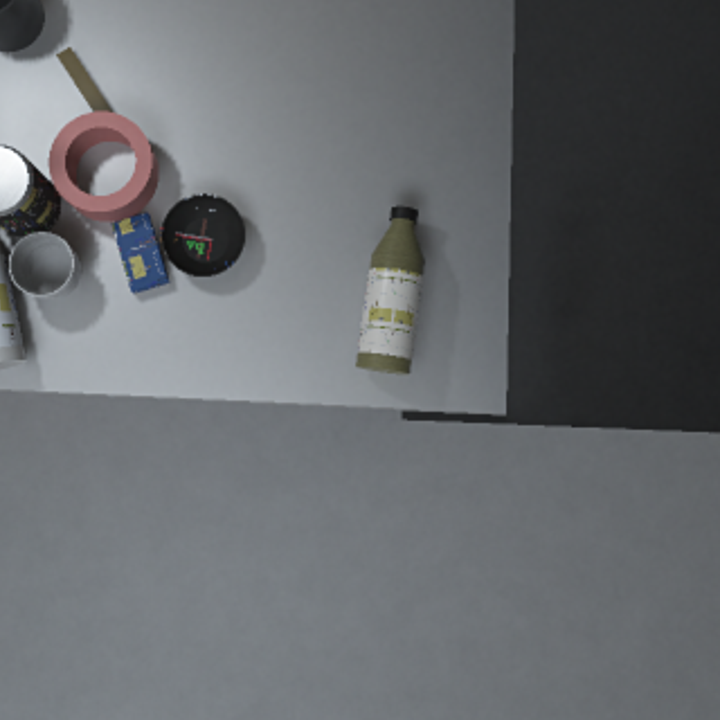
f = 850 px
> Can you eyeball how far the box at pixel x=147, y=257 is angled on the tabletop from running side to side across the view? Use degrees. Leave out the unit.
72
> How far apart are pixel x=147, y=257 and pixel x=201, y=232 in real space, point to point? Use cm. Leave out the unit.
6.6
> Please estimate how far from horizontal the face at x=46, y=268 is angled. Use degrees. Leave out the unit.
1
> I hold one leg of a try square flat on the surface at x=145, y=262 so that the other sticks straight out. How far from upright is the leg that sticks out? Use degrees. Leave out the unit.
0
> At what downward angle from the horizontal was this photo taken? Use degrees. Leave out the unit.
84
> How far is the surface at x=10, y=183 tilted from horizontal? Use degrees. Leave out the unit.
0
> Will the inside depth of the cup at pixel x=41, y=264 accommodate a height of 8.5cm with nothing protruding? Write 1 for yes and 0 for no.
0
